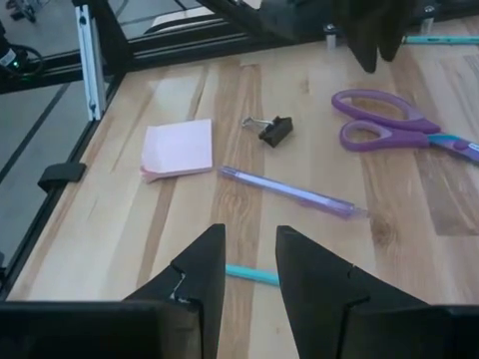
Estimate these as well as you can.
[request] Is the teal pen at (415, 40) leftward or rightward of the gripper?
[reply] Right.
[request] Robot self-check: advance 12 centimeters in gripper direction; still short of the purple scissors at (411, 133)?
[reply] Yep.
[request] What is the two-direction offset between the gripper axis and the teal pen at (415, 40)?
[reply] Right: 21.3 centimeters, up: 7.9 centimeters.
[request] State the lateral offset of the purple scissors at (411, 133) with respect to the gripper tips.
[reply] Right: 16.1 centimeters.
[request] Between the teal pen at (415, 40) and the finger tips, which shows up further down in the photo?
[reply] The finger tips.
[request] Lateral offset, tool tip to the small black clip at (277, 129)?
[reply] Right: 4.7 centimeters.
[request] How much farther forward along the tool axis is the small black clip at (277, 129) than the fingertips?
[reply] 22.6 centimeters.
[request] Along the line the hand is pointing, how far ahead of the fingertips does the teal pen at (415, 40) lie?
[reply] 30.6 centimeters.
